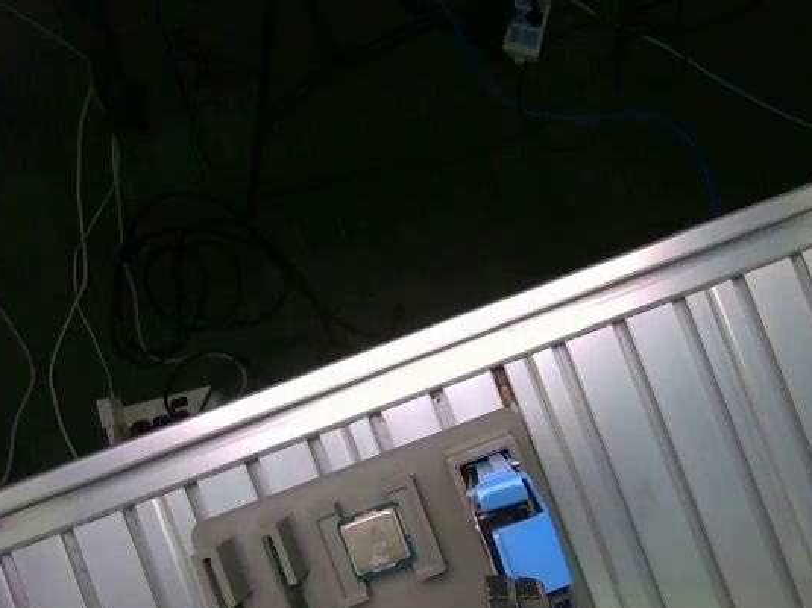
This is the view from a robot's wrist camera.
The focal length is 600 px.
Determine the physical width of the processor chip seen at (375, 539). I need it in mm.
34 millimeters.

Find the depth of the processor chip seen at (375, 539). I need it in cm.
33.8 centimeters.

